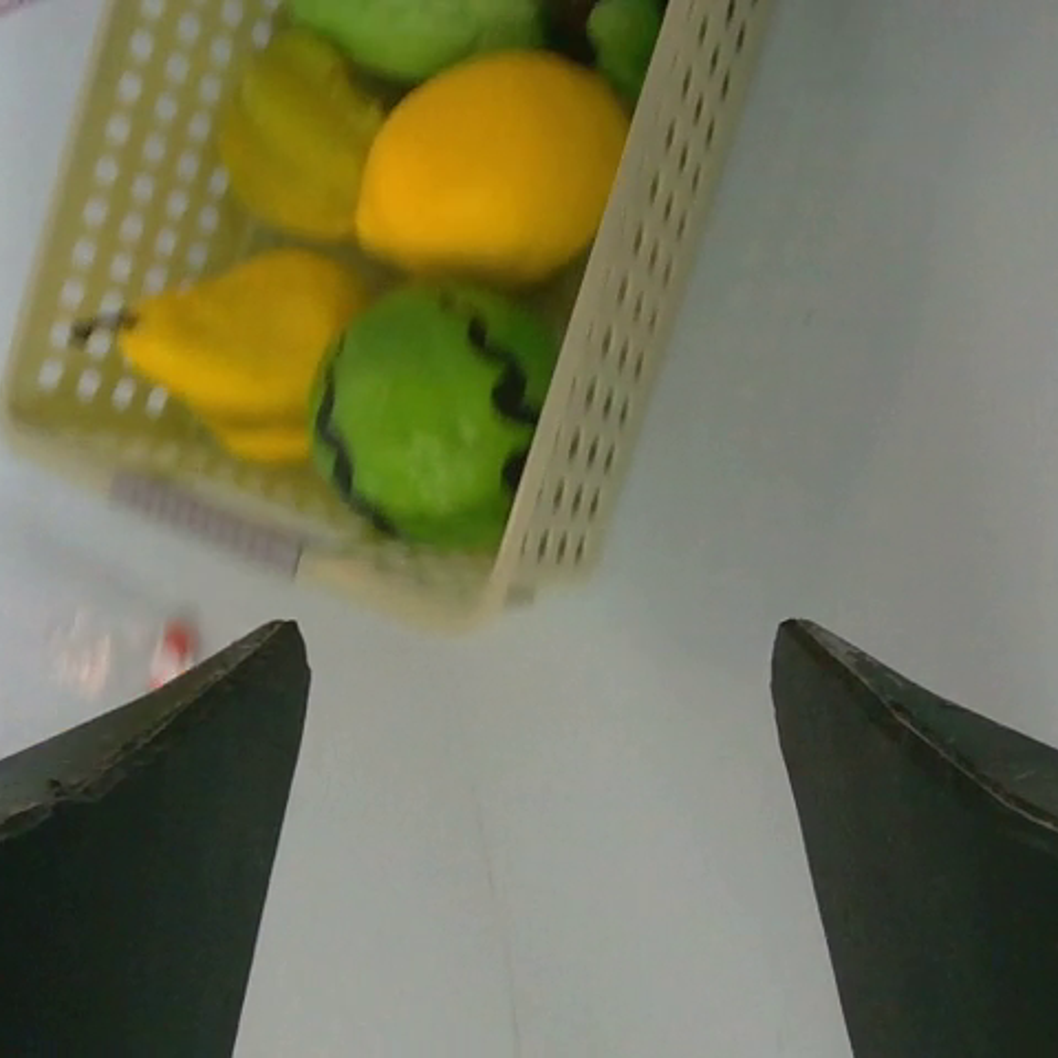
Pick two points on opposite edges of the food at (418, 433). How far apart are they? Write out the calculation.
Physical span ≈ 7.7 cm
Edges: (386, 533), (466, 285)
Span in the image = √((466 − 386)² + (533 − 285)²) = 261 px
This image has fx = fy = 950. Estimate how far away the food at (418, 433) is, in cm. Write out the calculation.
Depth = focal length × physical span / span in the image = 950 × 7.7 / 261 = 28.0 cm
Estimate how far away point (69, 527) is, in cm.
42.8
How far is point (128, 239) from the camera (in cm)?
34.1
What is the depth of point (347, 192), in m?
0.322
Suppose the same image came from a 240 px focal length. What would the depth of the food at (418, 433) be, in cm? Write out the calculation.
Depth = focal length × physical span / span in the image = 240 × 7.7 / 261 = 7.1 cm
